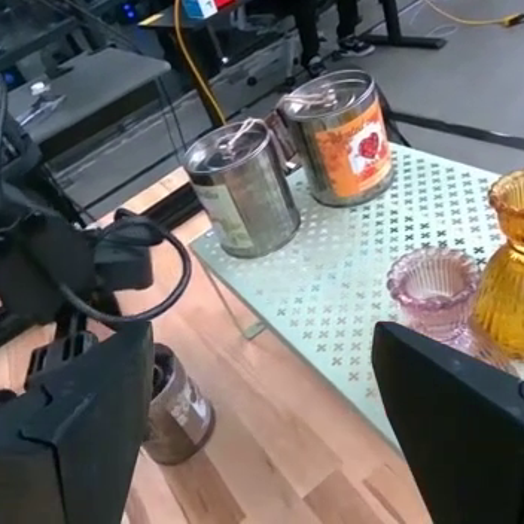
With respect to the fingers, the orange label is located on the right.
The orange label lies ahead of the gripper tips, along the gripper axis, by 0.294 m.
